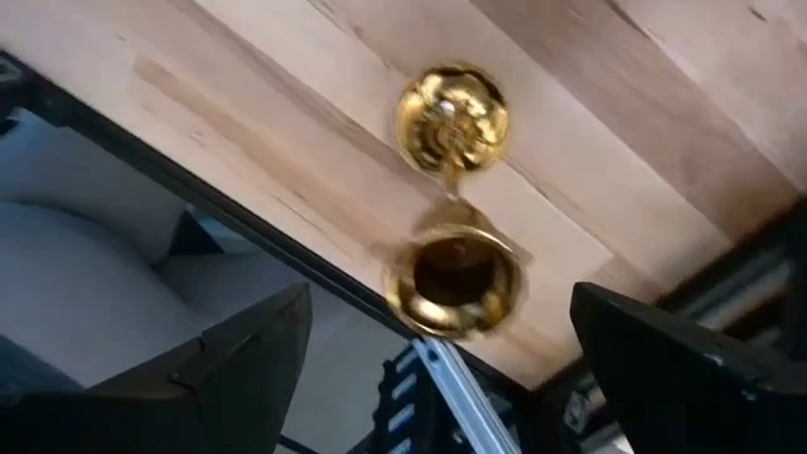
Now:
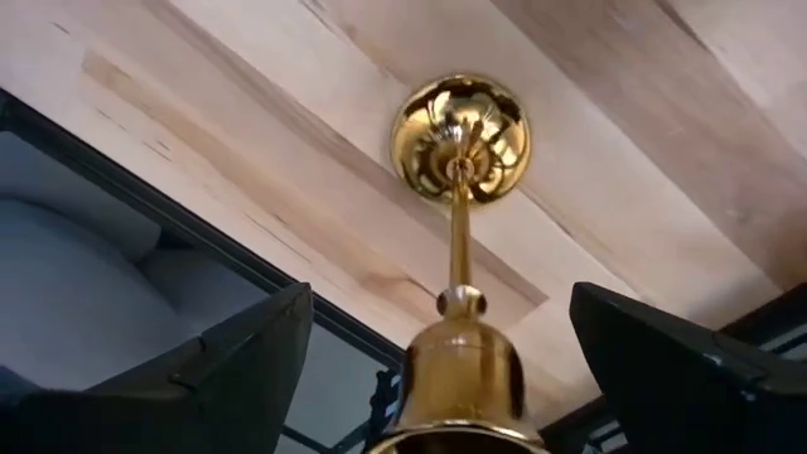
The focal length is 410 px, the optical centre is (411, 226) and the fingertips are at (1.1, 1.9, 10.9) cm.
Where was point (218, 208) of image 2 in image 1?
[246, 188]
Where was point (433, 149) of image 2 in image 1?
[429, 126]
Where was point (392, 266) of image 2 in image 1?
[397, 235]
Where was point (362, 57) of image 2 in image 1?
[368, 51]
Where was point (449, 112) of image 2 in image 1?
[440, 92]
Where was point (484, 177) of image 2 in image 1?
[473, 149]
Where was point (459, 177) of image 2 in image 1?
[452, 145]
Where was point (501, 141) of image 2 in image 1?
[486, 121]
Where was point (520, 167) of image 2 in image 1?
[503, 142]
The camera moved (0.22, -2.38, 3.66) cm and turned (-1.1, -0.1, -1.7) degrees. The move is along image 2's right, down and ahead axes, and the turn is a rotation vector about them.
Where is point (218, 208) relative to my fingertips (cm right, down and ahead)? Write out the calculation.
Same point in image 1: (246, 188)
Lens distortion: small
With the camera's turn undone = (246, 188) rotated by (1.1, 0.1, 1.7) degrees = (248, 175)
Shift in y = 175 - 208 = -33 px
Pixels from centre = 175 - 226 = -51 px
Depth = (focal length * move down - pixels from centre * move ahead) / shift = (410 * (-2.38) - (-51) * 3.66) / (-33) = (-975.8 - (-186.66)) / (-33) = -789.14 / (-33) = 23.9 cm
Right of the camera = (x - centre x) * depth / focal length = (218 - 411) * 23.9 / 410 = -11.3 cm
Down from the camera = (y - centre y) * depth / focal length = (208 - 226) * 23.9 / 410 = -1.0 cm
From the fingertips = (right, down, depth) - fingertips = (-11.3, -1.0, 23.9) - (1.1, 1.9, 10.9) = (-12.4, -2.9, 13.0) cm
Is that point where the fingertips would close? no
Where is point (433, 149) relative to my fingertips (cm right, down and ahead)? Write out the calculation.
Same point in image 1: (429, 126)
Lens distortion: small
With the camera's turn undone = (429, 126) rotated by (1.1, 0.1, 1.7) degrees = (433, 118)
Shift in y = 118 - 149 = -31 px
Pixels from centre = 118 - 226 = -108 px
Depth = (focal length * move down - pixels from centre * move ahead) / shift = (410 * (-2.38) - (-108) * 3.66) / (-31) = (-975.8 - (-395.28)) / (-31) = -580.52 / (-31) = 18.7 cm
Right of the camera = (x - centre x) * depth / focal length = (433 - 411) * 18.7 / 410 = 1.0 cm
Down from the camera = (y - centre y) * depth / focal length = (149 - 226) * 18.7 / 410 = -3.5 cm
From the fingertips = (right, down, depth) - fingertips = (1.0, -3.5, 18.7) - (1.1, 1.9, 10.9) = (-0.1, -5.4, 7.8) cm
Is that point where the fingertips would close? no
